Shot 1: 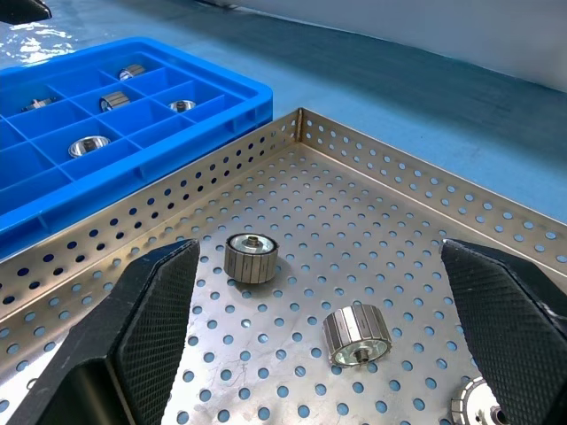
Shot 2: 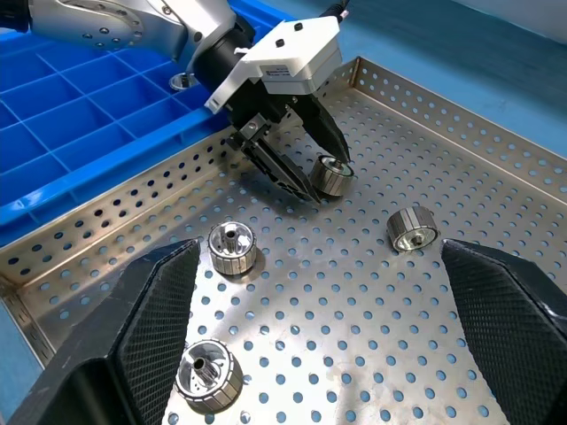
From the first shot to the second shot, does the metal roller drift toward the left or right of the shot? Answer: right
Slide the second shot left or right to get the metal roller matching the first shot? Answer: left
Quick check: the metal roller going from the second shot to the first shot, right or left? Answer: left
